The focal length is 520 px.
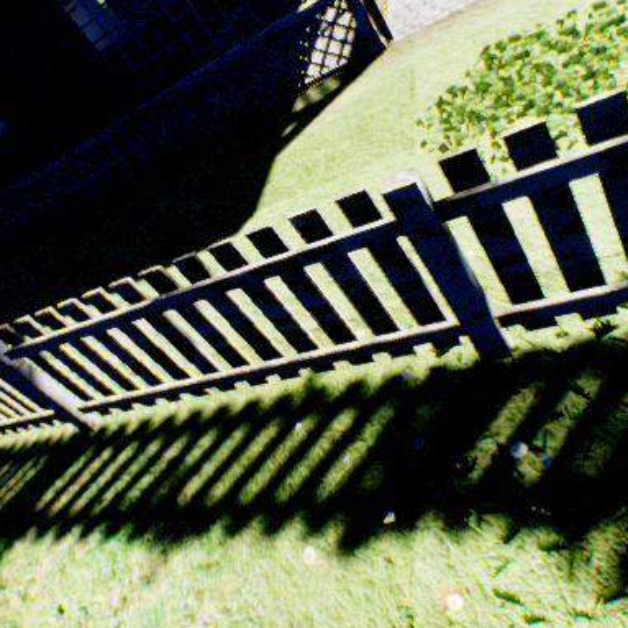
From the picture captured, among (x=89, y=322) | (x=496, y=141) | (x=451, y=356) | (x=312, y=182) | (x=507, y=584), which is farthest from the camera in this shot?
(x=312, y=182)

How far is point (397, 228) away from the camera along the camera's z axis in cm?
256

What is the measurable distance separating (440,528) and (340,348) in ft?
3.62

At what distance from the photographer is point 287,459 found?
11.3ft

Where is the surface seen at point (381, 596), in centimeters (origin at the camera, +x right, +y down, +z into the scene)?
(29, 126, 268)

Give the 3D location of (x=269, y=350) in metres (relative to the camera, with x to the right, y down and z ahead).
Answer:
(-0.31, 0.22, 3.55)

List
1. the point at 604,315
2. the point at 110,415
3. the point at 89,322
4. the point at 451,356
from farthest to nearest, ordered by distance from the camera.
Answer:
the point at 110,415 → the point at 89,322 → the point at 451,356 → the point at 604,315

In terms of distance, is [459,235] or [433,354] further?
[459,235]

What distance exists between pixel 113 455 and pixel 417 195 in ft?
11.0

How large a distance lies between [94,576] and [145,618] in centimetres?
63

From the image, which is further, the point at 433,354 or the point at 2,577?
the point at 2,577

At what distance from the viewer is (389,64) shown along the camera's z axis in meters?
6.63

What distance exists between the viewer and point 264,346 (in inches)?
139

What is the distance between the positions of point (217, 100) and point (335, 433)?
6.46 meters

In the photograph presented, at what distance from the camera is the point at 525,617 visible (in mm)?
2333

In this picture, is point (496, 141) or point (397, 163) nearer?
point (496, 141)

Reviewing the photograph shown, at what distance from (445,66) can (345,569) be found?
5.18m

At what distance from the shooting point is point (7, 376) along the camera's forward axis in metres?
4.25

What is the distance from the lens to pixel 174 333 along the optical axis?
3.58m

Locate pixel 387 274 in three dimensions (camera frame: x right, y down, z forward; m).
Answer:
(0.39, -0.23, 2.87)

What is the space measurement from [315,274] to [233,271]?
1.58 metres

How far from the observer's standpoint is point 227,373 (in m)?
3.79

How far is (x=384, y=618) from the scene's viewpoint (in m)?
2.62
